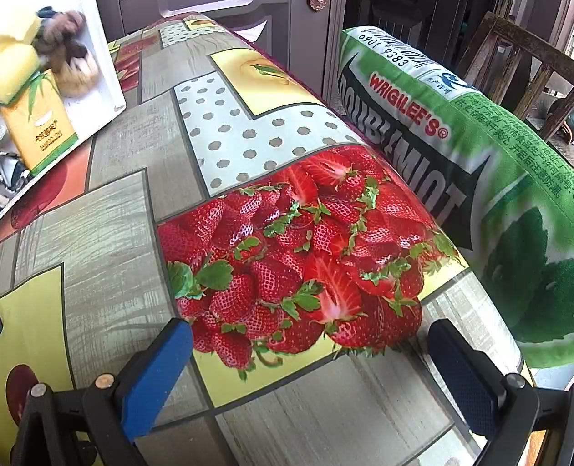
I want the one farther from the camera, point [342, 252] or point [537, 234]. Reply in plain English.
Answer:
Point [537, 234] is the more distant one.
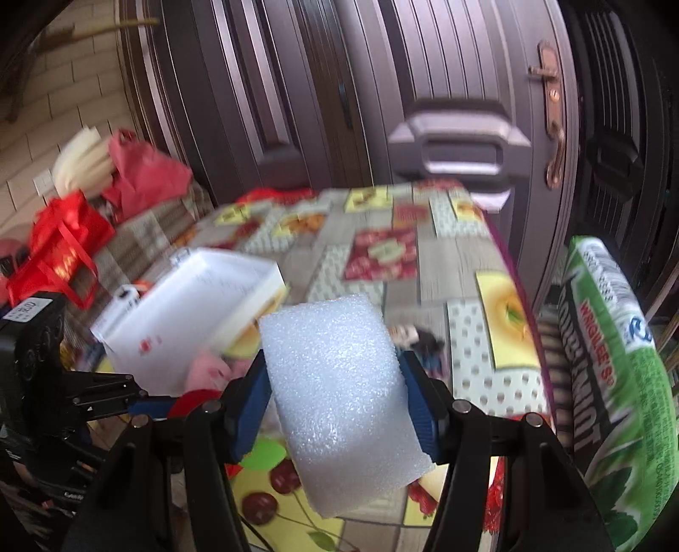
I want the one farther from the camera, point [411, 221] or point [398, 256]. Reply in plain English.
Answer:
Point [411, 221] is the more distant one.
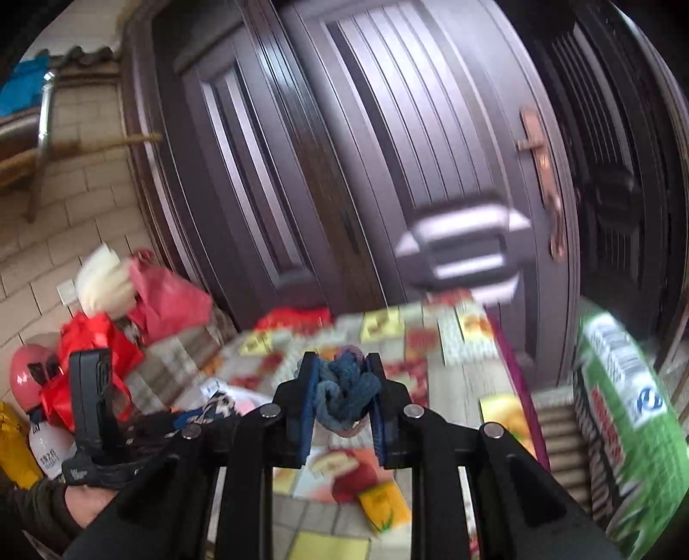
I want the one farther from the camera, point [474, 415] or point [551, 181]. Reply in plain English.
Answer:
Point [551, 181] is the more distant one.
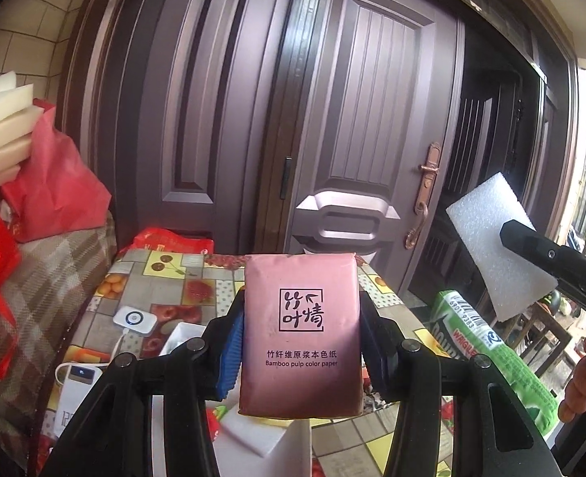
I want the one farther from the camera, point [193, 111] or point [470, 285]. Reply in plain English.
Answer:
Point [470, 285] is the more distant one.
